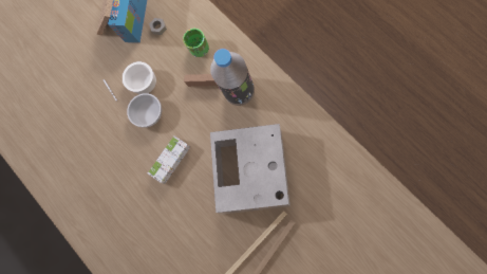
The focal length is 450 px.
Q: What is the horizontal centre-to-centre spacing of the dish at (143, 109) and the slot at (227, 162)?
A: About 9 inches
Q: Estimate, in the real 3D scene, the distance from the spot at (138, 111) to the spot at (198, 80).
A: About 6 inches
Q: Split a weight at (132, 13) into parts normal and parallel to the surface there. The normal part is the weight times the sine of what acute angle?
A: About 1°
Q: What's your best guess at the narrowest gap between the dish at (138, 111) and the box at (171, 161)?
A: About 2 inches
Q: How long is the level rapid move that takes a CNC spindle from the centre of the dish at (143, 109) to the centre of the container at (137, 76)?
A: About 3 inches
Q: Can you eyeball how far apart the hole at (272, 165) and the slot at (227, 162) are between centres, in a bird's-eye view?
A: About 3 inches
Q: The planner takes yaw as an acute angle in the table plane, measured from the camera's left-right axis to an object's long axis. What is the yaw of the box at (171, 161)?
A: About 56°
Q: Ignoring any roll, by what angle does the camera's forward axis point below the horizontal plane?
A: About 75°
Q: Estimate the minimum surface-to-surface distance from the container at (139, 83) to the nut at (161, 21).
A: About 3 inches
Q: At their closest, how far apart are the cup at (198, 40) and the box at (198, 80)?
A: About 2 inches
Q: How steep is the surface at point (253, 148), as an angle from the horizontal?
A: About 1°
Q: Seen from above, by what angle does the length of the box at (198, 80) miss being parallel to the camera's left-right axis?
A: About 1°
